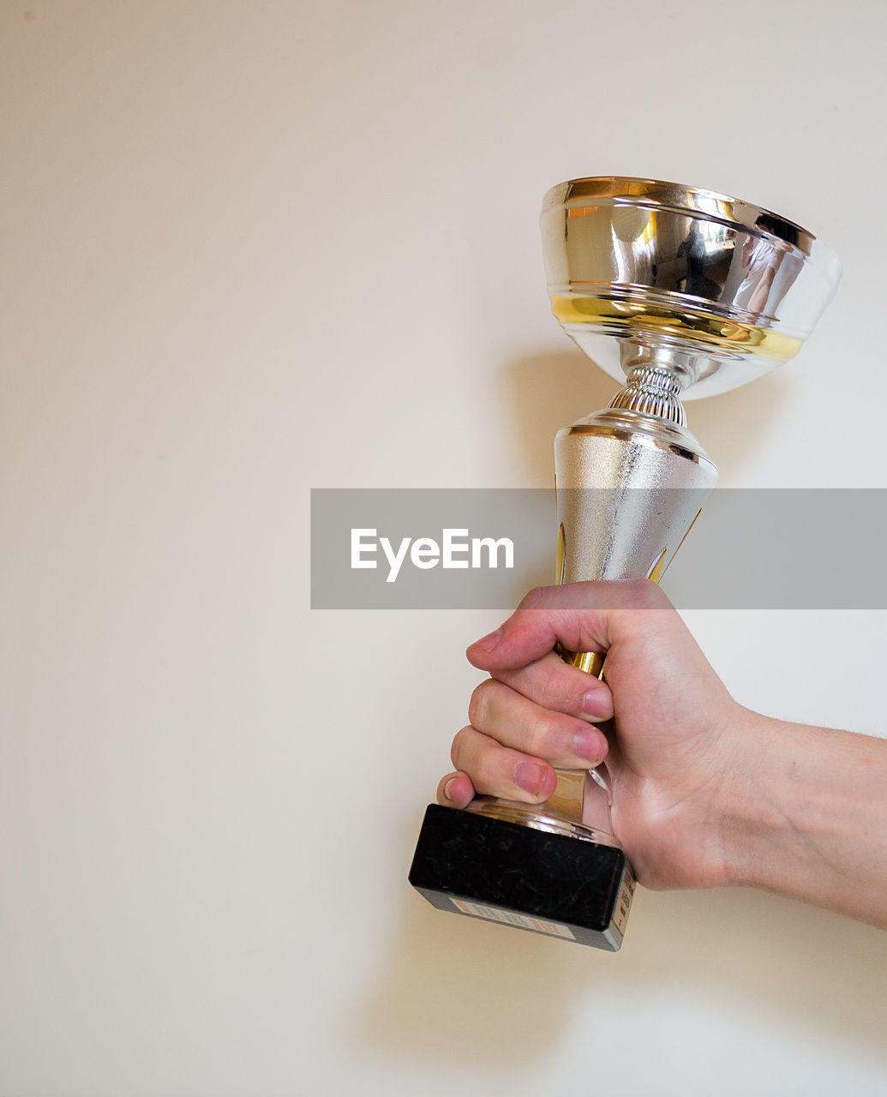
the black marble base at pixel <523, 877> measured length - 8cm
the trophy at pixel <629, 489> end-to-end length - 28cm
